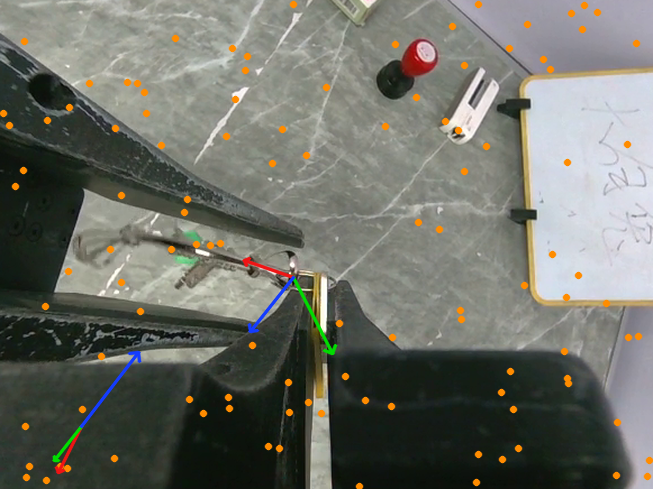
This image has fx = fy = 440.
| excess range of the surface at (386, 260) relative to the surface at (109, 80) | 8.4 cm |
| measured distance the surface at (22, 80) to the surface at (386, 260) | 42.1 cm |
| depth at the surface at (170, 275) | 40.6 cm |
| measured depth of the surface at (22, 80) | 9.4 cm |
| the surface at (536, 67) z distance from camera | 63.0 cm |
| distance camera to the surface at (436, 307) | 50.8 cm |
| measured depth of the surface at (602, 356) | 60.1 cm |
